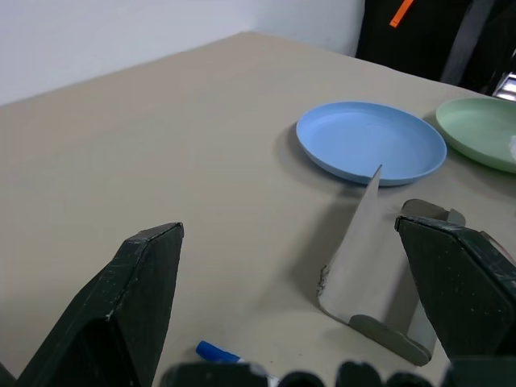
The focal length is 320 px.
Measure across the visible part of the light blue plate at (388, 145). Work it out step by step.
Real size ≈ 17.9 cm
Opposite edges: (298, 135), (446, 152)
Size in pixels = √((446 − 298)² + (152 − 135)²) = 149 px
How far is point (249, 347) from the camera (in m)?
0.24
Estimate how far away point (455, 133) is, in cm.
45.6
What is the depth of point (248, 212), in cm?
33.6
